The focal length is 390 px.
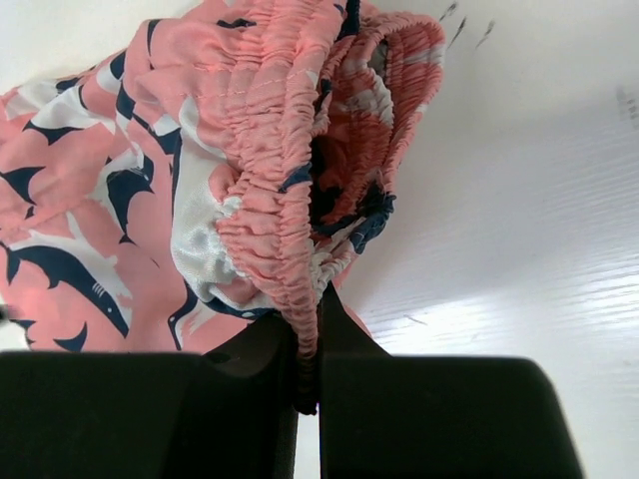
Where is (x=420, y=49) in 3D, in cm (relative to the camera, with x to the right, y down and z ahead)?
(3.6, -7.3, 15.2)

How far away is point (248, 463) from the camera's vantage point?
0.187 ft

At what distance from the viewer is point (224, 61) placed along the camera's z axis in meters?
0.114

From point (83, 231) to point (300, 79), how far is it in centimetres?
23.8

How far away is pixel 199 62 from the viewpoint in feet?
0.388

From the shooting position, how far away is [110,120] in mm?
256

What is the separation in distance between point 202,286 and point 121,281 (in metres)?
0.187

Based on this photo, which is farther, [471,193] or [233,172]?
[471,193]

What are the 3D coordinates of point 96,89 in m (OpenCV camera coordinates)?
(-0.145, -0.092, 0.242)

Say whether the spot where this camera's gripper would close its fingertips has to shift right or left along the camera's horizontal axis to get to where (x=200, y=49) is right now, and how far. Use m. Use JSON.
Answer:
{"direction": "left", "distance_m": 0.033}

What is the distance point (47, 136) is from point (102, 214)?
0.227ft

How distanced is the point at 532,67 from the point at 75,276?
0.314m

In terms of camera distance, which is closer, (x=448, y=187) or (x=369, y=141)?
(x=369, y=141)

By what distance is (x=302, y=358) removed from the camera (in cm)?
9.9

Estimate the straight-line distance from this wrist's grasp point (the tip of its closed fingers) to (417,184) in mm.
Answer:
112

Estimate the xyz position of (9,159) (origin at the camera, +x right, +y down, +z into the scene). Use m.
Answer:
(-0.227, -0.055, 0.276)

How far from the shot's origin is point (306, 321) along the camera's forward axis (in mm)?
103

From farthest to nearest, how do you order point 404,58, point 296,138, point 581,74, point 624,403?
1. point 624,403
2. point 581,74
3. point 404,58
4. point 296,138

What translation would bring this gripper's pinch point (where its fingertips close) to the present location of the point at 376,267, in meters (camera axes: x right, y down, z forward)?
(0.037, 0.001, 0.104)

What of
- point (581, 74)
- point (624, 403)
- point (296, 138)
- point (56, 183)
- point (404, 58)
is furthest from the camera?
point (56, 183)

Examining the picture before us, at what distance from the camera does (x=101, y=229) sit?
10.52 inches

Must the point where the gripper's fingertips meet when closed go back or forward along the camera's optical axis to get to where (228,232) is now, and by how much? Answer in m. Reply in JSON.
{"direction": "back", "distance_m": 0.045}

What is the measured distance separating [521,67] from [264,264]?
17.6 centimetres

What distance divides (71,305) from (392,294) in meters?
0.227

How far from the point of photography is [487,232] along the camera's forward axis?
8.82 inches

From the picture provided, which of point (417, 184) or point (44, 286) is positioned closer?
point (417, 184)

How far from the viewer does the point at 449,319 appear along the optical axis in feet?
0.805
